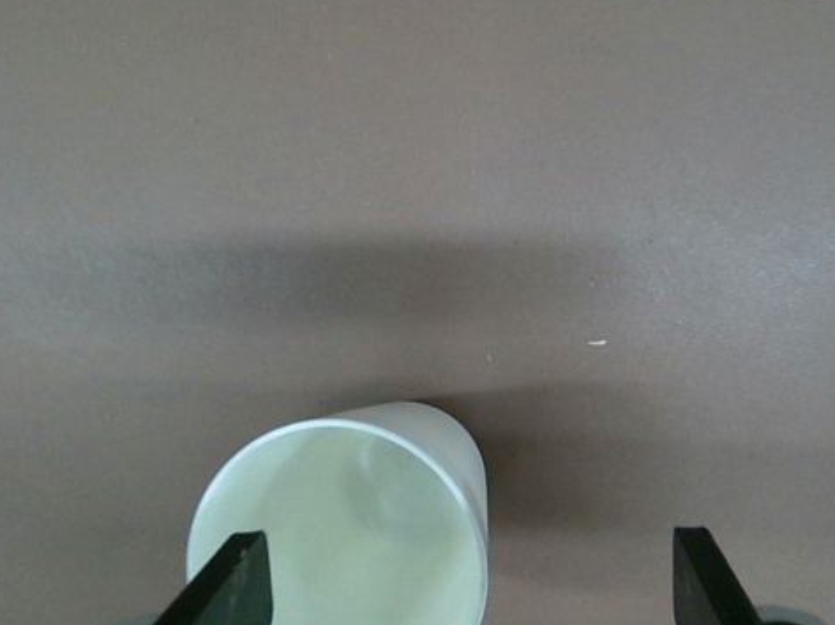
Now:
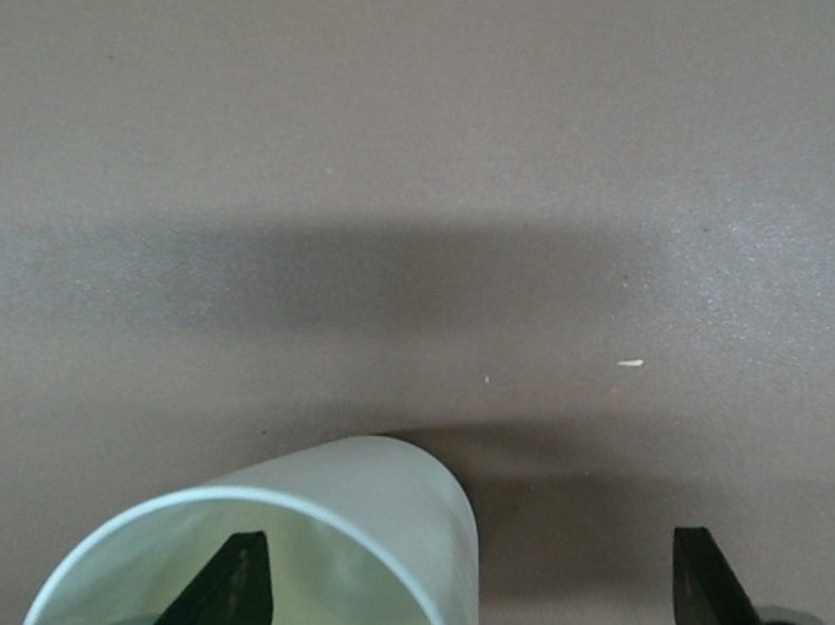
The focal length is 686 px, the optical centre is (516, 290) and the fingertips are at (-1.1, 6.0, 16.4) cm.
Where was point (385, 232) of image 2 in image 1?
[409, 248]
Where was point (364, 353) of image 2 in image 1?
[395, 340]
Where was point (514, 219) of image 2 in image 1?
[507, 236]
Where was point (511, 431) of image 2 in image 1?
[509, 397]
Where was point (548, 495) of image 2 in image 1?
[538, 445]
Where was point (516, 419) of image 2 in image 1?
[512, 388]
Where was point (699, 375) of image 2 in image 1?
[649, 351]
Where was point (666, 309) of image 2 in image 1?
[622, 302]
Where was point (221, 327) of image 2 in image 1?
[286, 323]
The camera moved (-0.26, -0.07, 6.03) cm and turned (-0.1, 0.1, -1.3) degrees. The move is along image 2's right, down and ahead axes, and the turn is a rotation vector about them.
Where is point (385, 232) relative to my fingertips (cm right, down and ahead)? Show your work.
In image 1: (409, 248)
Lens distortion: small
Corrected for the turn = (409, 248) rotated by (0.1, -0.1, 1.3) degrees = (409, 244)
Shift in x = 409 − 385 = 24 px
Pixels from centre = 409 − 516 = -107 px
Depth = (focal length × move right − pixels from centre × move ahead) ÷ shift = (686 × (-0.26) − (-107) × 6.03) ÷ 24 = (-178.36 − (-645.21)) ÷ 24 = 466.85 ÷ 24 = 19.5 cm
Right of the camera = (x − centre x) × depth ÷ focal length = (385 − 516) × 19.5 ÷ 686 = -3.7 cm
Down from the camera = (y − centre y) × depth ÷ focal length = (232 − 290) × 19.5 ÷ 686 = -1.6 cm
From the fingertips = (right, down, depth) − fingertips = (-3.7, -1.6, 19.5) − (-1.1, 6.0, 16.4) = (-2.6, -7.6, 3.1) cm
Between the fingers? no
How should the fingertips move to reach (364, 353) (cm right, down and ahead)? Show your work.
In image 1: (395, 340)
Lens distortion: small
Corrected for the turn = (395, 340) rotated by (0.1, -0.1, 1.3) degrees = (393, 336)
Shift in x = 393 − 364 = 29 px
Pixels from centre = 393 − 516 = -123 px
Depth = (focal length × move right − pixels from centre × move ahead) ÷ shift = (686 × (-0.26) − (-123) × 6.03) ÷ 29 = (-178.36 − (-741.69)) ÷ 29 = 563.33 ÷ 29 = 19.4 cm
Right of the camera = (x − centre x) × depth ÷ focal length = (364 − 516) × 19.4 ÷ 686 = -4.3 cm
Down from the camera = (y − centre y) × depth ÷ focal length = (353 − 290) × 19.4 ÷ 686 = 1.8 cm
From the fingertips = (right, down, depth) − fingertips = (-4.3, 1.8, 19.4) − (-1.1, 6.0, 16.4) = (-3.2, -4.2, 3.0) cm
Between the fingers? no
